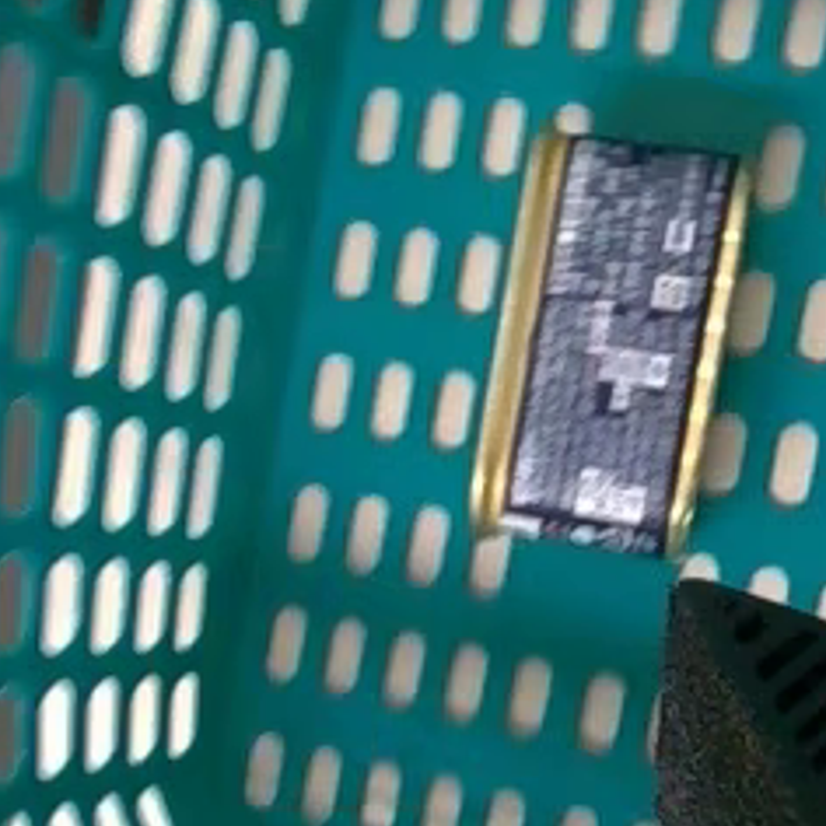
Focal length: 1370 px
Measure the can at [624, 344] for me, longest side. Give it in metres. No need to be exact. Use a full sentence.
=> Measured along its longest side, the can at [624, 344] is about 0.09 meters.
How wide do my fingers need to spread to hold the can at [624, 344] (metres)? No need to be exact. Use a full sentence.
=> The can at [624, 344] measures 0.05 meters across.
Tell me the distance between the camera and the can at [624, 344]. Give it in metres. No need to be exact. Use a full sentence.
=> The estimated depth of the can at [624, 344] from the camera is 0.31 meters.
